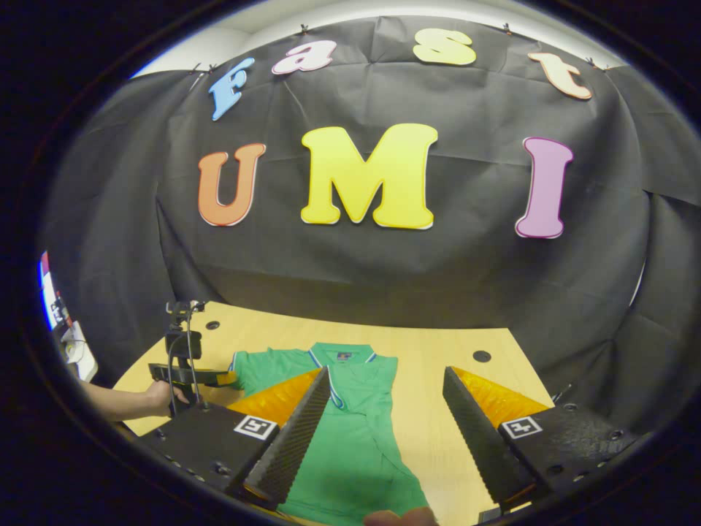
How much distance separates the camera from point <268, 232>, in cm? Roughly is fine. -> I'd estimate 65 centimeters.
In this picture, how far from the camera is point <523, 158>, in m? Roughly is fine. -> It's about 0.41 meters away.
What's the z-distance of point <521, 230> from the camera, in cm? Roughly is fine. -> Roughly 46 centimeters from the viewpoint.
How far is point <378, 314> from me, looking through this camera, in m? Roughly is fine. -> 0.68 meters, roughly.
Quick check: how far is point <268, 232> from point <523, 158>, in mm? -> Somewhere around 733 millimeters.
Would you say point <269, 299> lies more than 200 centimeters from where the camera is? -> no
